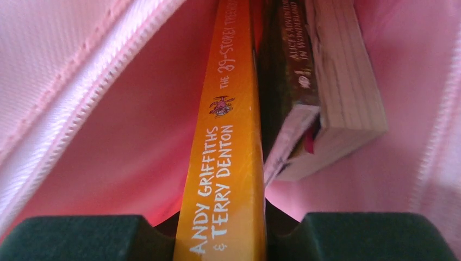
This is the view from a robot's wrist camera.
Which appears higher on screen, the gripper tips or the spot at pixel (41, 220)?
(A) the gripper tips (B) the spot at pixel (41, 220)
A
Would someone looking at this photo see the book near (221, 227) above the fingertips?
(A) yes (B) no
B
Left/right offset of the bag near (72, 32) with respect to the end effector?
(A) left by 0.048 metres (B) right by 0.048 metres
A
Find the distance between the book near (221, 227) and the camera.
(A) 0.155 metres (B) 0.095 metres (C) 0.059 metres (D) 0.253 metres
C
